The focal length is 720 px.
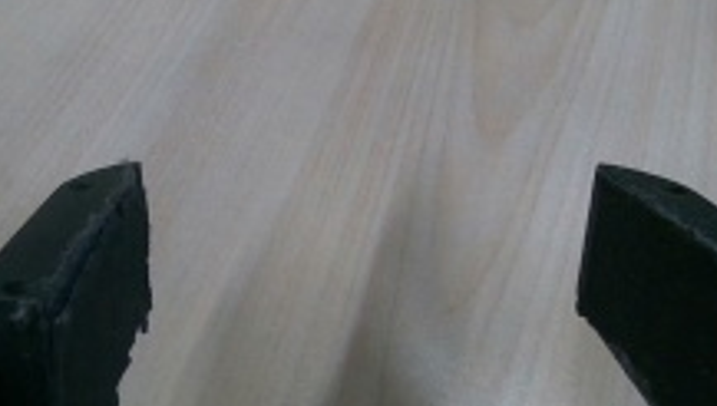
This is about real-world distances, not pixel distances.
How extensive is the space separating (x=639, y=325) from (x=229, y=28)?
11.2cm

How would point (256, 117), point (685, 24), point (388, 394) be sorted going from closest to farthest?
point (388, 394), point (256, 117), point (685, 24)

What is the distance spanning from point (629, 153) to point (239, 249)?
0.095m

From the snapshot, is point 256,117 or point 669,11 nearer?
point 256,117

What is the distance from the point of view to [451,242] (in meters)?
0.152

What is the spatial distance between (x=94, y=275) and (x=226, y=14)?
105 mm

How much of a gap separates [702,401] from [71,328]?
0.067m

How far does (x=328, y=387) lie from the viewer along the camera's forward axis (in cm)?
13.3

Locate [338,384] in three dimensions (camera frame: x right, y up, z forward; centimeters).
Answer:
(-0.4, -3.3, 13.4)

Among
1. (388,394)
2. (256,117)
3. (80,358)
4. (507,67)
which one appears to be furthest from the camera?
(507,67)

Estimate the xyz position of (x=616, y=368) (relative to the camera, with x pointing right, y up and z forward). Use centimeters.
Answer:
(5.1, -3.3, 14.8)

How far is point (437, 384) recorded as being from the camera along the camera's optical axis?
0.452ft

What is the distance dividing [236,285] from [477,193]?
5.7cm

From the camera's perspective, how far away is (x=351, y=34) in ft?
0.563

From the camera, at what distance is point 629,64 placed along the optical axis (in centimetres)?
18.7

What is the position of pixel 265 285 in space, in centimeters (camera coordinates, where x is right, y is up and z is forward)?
(-1.8, -1.6, 13.9)

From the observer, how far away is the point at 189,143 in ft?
0.489

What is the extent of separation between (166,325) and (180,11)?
0.247 feet

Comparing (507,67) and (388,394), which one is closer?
(388,394)

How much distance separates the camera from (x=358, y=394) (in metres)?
0.134

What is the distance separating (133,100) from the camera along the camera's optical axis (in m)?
0.151

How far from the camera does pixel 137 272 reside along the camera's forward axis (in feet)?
0.300
